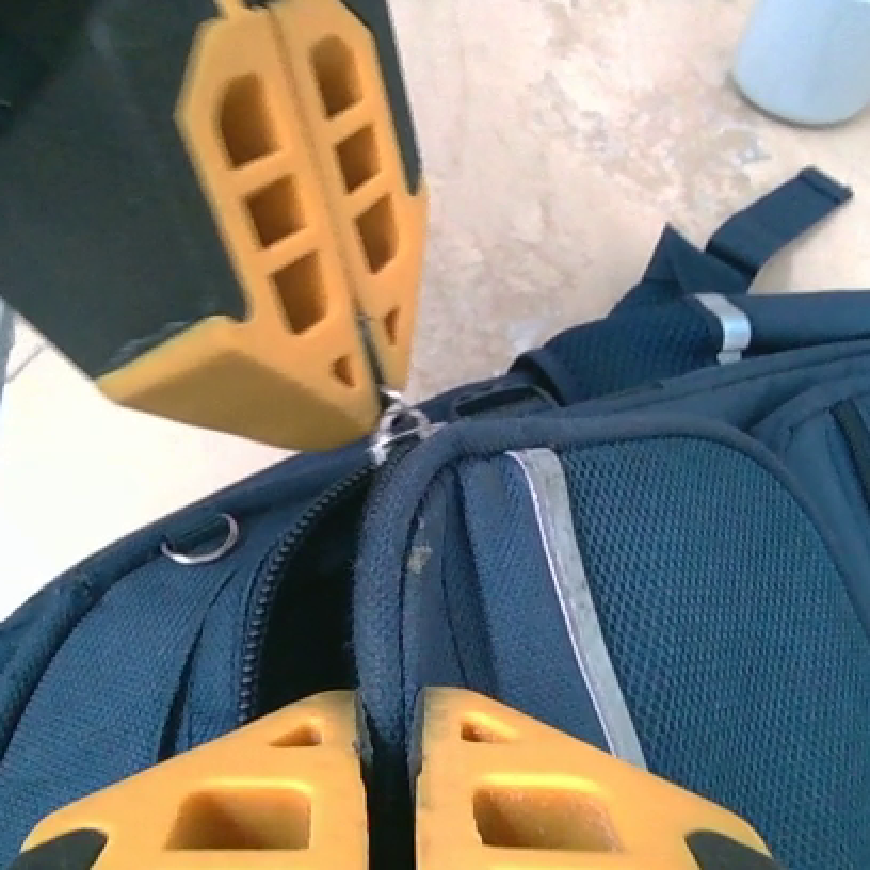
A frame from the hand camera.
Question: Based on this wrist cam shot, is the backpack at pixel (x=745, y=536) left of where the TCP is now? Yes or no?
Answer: no

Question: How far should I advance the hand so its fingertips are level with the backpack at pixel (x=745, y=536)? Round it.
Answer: 2in

